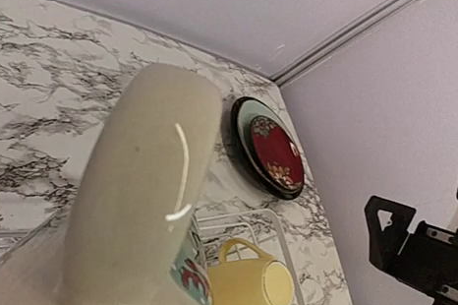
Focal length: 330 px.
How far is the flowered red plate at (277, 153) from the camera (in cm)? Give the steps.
Real span ≈ 16.5 cm
Opposite edges: (254, 117), (299, 189)
Span in the image = sqrt((299 - 254)^2 + (189 - 117)^2) = 85 px
Distance = focal length * real span / span in the image = 330 * 16.5 / 85 = 64.1 cm
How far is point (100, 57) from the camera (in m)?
0.46
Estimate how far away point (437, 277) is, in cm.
23.4
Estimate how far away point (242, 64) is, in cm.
78.8
